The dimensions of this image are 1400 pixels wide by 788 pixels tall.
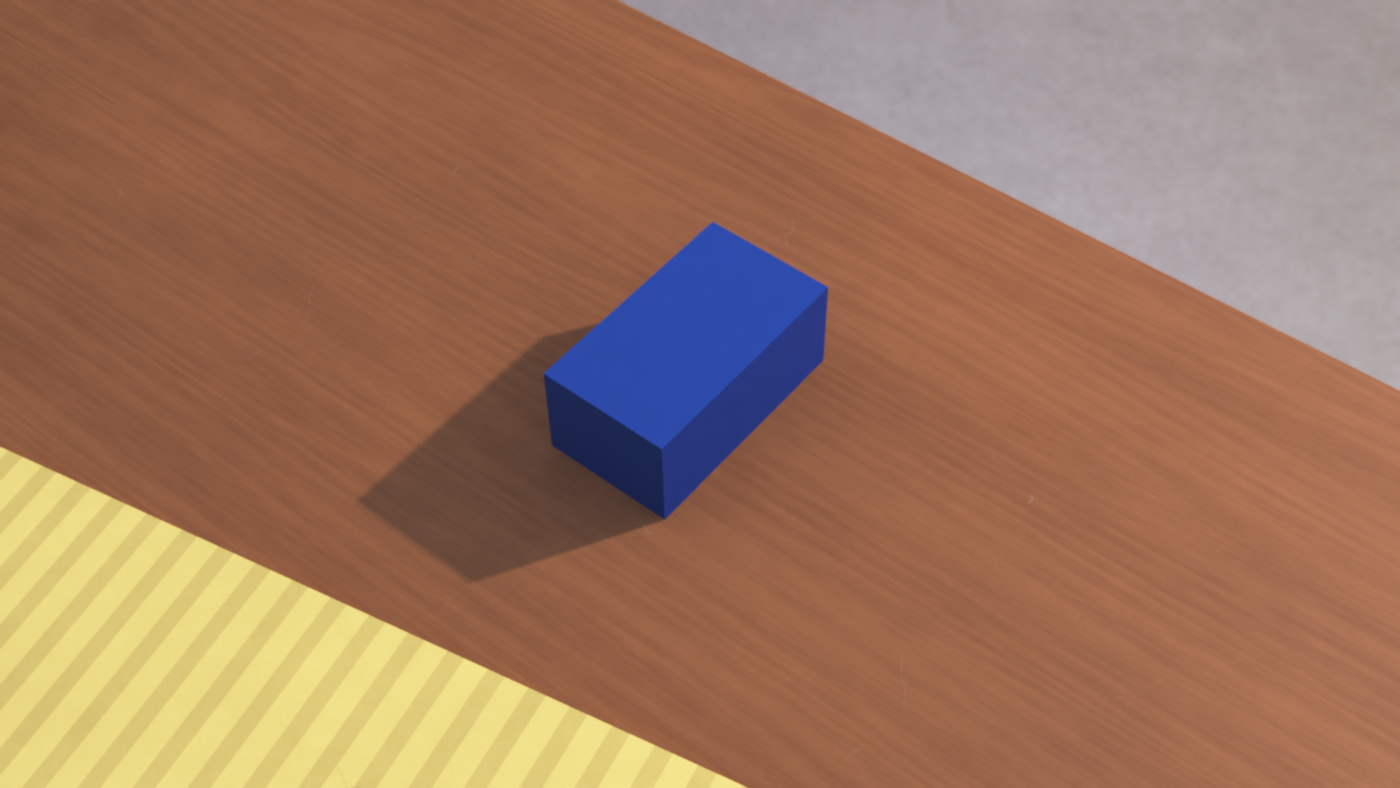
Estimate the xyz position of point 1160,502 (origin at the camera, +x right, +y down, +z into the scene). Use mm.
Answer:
(101, 24, 404)

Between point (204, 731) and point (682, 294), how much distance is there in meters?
0.137

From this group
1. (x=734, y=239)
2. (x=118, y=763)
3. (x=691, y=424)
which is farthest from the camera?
(x=734, y=239)

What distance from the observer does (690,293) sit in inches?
16.17

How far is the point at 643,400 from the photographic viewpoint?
1.284 feet

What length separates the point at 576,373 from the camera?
0.396 metres

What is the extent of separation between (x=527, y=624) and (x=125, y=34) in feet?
0.744

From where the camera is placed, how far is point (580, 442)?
0.406m

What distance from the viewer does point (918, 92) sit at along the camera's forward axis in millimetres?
1574

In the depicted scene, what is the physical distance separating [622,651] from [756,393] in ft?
0.217

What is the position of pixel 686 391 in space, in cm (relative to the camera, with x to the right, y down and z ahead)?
(-0.3, -0.1, 39.3)

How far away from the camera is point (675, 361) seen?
1.306ft

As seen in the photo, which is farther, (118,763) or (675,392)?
(675,392)

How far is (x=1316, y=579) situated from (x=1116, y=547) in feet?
0.138

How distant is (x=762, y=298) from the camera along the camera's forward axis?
409mm

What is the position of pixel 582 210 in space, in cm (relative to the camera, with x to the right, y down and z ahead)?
(-2.9, -4.6, 46.3)

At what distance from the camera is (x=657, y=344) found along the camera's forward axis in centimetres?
40.1

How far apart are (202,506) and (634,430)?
0.099m

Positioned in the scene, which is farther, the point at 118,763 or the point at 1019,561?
the point at 1019,561

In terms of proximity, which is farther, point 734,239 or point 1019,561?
point 734,239

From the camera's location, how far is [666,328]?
40.4 centimetres

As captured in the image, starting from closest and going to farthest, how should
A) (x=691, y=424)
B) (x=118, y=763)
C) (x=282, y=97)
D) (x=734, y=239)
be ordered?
(x=118, y=763), (x=691, y=424), (x=734, y=239), (x=282, y=97)

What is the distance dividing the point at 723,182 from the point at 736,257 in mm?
56
